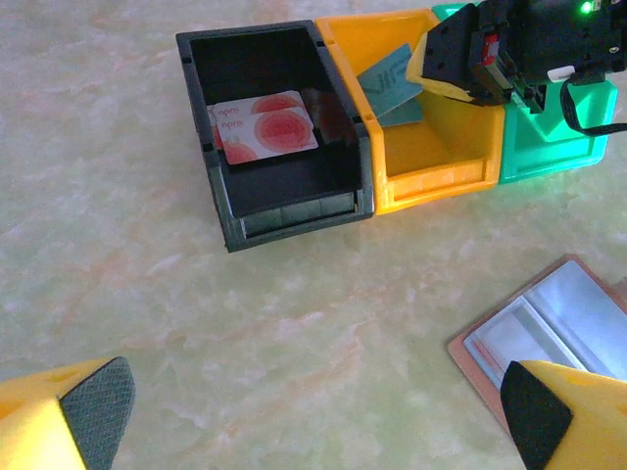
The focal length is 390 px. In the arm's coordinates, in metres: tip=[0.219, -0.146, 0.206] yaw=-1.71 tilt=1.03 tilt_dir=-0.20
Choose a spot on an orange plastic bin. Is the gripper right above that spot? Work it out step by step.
Orange plastic bin: pixel (436, 180)
Where the gripper would land: (286, 417)
Offset right in the picture ~ 0.114 m
Offset up in the picture ~ 0.180 m
Picture right, in the arm's axes = (cos(yaw), sin(yaw)) = (cos(-1.71), sin(-1.71)) = (-0.139, -0.990)
Picture up, in the arm's axes = (-sin(yaw), cos(yaw)) = (0.990, -0.139)
Move = offset right * picture right + offset up * picture up = 0.114 * (-0.139, -0.990) + 0.180 * (0.990, -0.139) = (0.162, -0.138) m
New position = tip + move = (0.219, -0.146) + (0.162, -0.138) = (0.381, -0.284) m
Distance to move = sqrt(0.162**2 + (-0.138)**2) = 0.213 m
Lined up (within 0.02 m)? 0.213 >= 0.02, so no
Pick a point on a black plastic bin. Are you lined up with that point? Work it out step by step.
Black plastic bin: pixel (294, 211)
Where the gripper would land: (286, 417)
Offset right in the picture ~ -0.003 m
Offset up in the picture ~ 0.139 m
Picture right, in the arm's axes = (cos(yaw), sin(yaw)) = (cos(-1.71), sin(-1.71)) = (-0.139, -0.990)
Picture up, in the arm's axes = (-sin(yaw), cos(yaw)) = (0.990, -0.139)
Move = offset right * picture right + offset up * picture up = -0.003 * (-0.139, -0.990) + 0.139 * (0.990, -0.139) = (0.138, -0.016) m
New position = tip + move = (0.219, -0.146) + (0.138, -0.016) = (0.357, -0.162) m
Distance to move = sqrt(0.138**2 + (-0.016)**2) = 0.139 m
Lined up (within 0.02 m)? 0.139 >= 0.02, so no
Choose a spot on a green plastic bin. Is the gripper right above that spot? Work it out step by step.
Green plastic bin: pixel (549, 152)
Where the gripper would land: (286, 417)
Offset right in the picture ~ 0.226 m
Offset up in the picture ~ 0.220 m
Picture right, in the arm's axes = (cos(yaw), sin(yaw)) = (cos(-1.71), sin(-1.71)) = (-0.139, -0.990)
Picture up, in the arm's axes = (-sin(yaw), cos(yaw)) = (0.990, -0.139)
Move = offset right * picture right + offset up * picture up = 0.226 * (-0.139, -0.990) + 0.220 * (0.990, -0.139) = (0.186, -0.254) m
New position = tip + move = (0.219, -0.146) + (0.186, -0.254) = (0.405, -0.400) m
Distance to move = sqrt(0.186**2 + (-0.254)**2) = 0.315 m
Lined up (within 0.02 m)? 0.315 >= 0.02, so no
